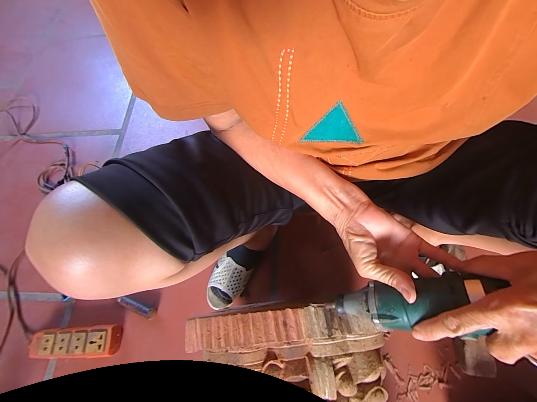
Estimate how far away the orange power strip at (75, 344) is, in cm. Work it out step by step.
Edges: (28, 346), (120, 339)
Physical span: about 21.1 cm
Span in pixels = sqrt((120 - 28)^2 + (346 - 339)^2) = 92 px
Focal length: about 230 px
Depth = focal length * physical span / span in pixels = 230 * 21.1 / 92 = 52.8 cm
